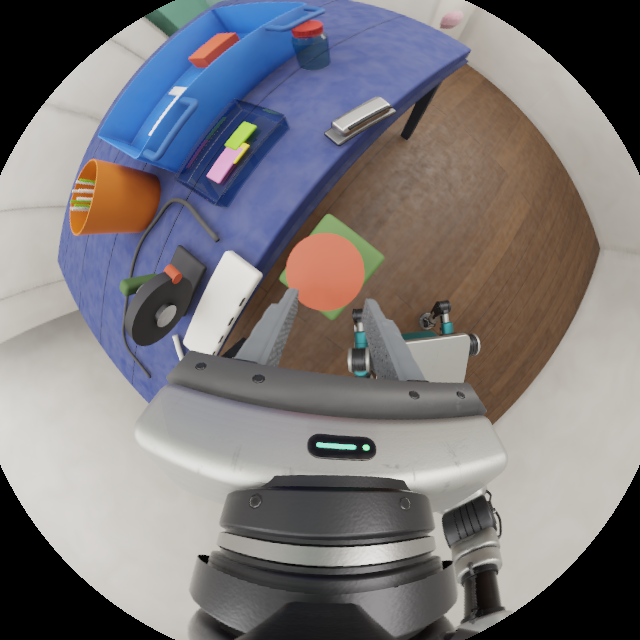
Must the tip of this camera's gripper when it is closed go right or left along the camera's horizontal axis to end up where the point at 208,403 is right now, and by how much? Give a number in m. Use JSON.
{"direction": "left", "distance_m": 0.045}

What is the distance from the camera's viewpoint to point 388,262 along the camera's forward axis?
1054mm

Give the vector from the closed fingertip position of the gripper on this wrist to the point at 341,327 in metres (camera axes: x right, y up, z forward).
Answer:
(0.110, -0.057, 0.978)

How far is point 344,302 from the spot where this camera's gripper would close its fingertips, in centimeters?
2.9

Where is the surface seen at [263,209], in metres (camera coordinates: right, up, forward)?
(-0.108, 0.212, 0.359)

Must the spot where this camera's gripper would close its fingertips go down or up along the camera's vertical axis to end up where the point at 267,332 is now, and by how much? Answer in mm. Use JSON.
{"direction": "down", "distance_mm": 22}

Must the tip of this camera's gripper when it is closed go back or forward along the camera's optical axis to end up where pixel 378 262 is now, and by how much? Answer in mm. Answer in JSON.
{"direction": "forward", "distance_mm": 110}

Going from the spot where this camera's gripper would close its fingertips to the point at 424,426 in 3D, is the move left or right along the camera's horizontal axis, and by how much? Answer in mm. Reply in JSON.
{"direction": "right", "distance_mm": 23}

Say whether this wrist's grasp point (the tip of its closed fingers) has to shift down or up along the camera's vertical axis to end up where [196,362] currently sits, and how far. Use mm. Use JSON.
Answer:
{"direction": "down", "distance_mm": 32}

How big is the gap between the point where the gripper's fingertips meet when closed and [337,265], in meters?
0.046

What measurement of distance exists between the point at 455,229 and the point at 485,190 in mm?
387

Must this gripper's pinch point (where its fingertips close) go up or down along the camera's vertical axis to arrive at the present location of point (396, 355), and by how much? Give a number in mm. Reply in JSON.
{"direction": "down", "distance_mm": 35}

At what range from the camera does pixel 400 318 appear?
3.715ft

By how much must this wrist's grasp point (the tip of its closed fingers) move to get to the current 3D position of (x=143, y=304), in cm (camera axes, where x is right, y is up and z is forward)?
(-26.8, 0.8, 2.6)

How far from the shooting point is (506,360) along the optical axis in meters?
1.117

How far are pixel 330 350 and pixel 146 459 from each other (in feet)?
5.987

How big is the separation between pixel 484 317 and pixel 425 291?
18.85 inches

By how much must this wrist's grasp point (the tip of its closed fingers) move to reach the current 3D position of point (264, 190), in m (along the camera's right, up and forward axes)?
(-0.118, 0.235, 0.139)

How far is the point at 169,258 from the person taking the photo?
0.407 metres

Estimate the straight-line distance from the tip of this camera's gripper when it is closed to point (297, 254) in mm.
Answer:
68
